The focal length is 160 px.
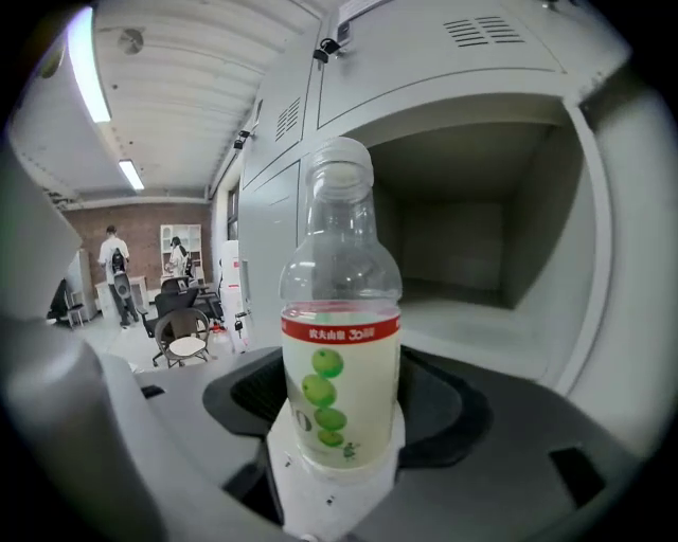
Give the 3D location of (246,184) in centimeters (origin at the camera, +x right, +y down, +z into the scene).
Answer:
(-22.5, -20.0, 31.4)

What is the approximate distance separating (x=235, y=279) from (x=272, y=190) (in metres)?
1.512

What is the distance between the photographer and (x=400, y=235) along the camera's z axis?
0.475m

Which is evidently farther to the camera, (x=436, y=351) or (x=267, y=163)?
(x=267, y=163)

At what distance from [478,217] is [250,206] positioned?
0.562 meters

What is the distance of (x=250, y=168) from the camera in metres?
0.297

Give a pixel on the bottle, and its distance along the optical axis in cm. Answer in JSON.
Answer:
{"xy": [339, 319], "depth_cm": 5.6}

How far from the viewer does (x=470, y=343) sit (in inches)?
5.16

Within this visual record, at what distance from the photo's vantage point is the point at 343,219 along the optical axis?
72 mm

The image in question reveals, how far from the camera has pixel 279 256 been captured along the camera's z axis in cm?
22.6

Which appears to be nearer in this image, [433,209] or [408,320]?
[408,320]

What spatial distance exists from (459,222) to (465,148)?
0.310 meters

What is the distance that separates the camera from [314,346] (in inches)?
2.20

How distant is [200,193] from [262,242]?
4806 millimetres

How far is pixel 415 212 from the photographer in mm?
457

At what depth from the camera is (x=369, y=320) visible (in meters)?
0.058

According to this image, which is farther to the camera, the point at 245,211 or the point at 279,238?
the point at 245,211

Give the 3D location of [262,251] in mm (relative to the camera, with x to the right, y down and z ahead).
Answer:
(-143, -34, 266)
